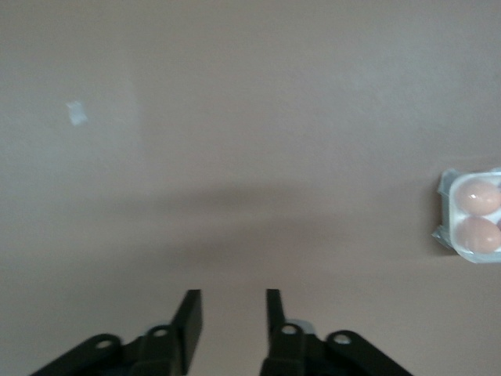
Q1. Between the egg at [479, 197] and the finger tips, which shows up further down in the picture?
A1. the finger tips

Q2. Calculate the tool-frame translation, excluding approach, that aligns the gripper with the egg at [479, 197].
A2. right by 26.1 cm, up by 4.0 cm

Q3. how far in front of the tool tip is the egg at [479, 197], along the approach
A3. roughly 17.4 cm

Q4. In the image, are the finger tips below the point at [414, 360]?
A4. no

